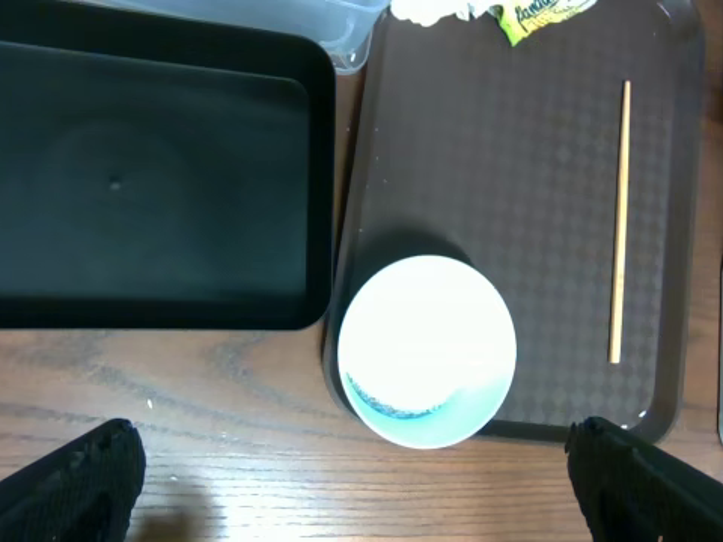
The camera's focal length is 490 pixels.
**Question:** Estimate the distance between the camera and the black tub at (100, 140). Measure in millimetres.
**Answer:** Roughly 308 mm

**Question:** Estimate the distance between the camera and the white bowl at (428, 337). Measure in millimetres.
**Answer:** Roughly 343 mm

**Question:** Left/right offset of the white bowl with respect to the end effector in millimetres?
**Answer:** 53 mm right

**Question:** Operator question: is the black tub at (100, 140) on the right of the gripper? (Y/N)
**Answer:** N

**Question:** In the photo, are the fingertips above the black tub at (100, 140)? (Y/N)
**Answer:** N

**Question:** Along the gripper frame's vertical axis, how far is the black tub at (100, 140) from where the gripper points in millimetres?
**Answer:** 11 mm up

